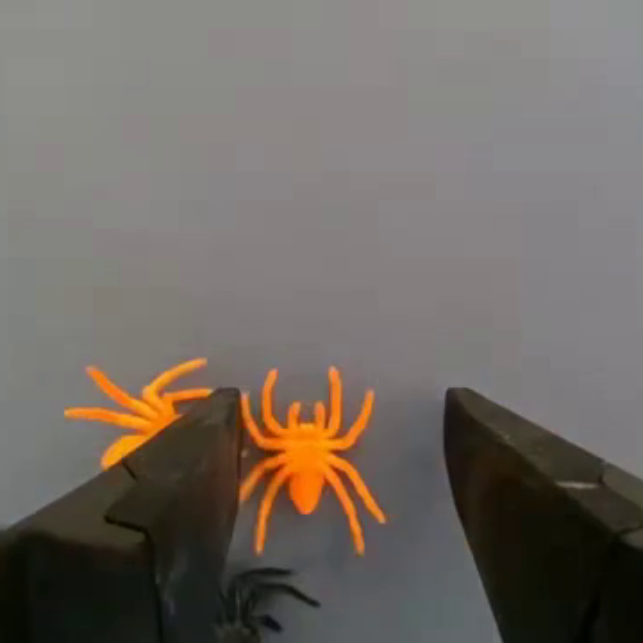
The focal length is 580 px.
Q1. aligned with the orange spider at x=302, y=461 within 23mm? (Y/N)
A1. Y

